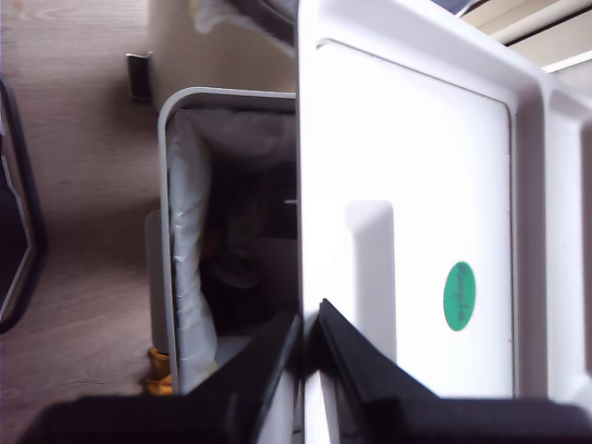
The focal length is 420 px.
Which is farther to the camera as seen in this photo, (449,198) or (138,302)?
(138,302)

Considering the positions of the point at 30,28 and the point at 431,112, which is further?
the point at 30,28

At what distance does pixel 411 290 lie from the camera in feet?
0.626

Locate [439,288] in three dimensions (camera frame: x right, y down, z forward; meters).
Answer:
(0.067, 0.032, 0.206)

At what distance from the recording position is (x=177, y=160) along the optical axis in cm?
26.0

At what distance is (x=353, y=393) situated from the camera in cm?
7.9

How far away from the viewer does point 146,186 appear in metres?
0.897

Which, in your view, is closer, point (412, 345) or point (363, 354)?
point (363, 354)

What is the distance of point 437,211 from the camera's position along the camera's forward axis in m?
0.205

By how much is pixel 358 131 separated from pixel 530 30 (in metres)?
0.497

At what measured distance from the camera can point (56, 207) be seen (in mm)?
837

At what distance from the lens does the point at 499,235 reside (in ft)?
0.814

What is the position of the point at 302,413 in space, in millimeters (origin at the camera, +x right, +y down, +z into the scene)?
(0, 53, 117)

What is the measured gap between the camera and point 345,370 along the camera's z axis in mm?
87

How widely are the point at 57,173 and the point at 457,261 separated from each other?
2.759ft

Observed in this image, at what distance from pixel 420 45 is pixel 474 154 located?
2.83 inches

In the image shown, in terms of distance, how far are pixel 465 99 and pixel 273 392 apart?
184mm

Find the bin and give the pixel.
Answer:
(165,185)
